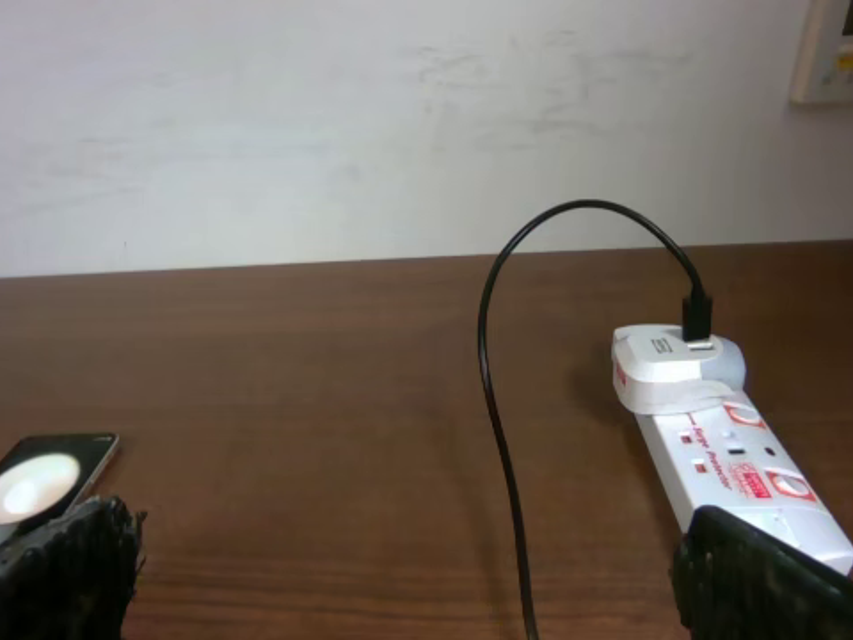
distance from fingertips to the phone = 36 cm
